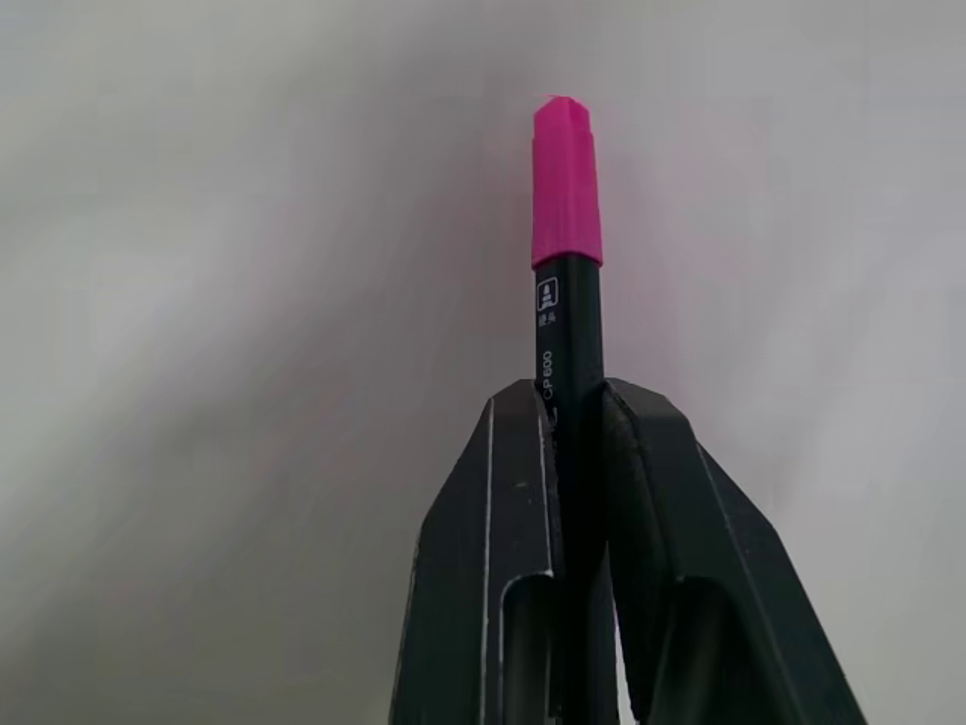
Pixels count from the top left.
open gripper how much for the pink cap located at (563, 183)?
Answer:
Side to side, the width of the pink cap located at (563, 183) is about 1 cm.
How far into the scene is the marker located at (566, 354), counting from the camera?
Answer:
The marker located at (566, 354) has a depth from the camera of 9 cm.
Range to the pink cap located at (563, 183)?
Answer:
In camera coordinates, the pink cap located at (563, 183) has a depth of 10 cm.
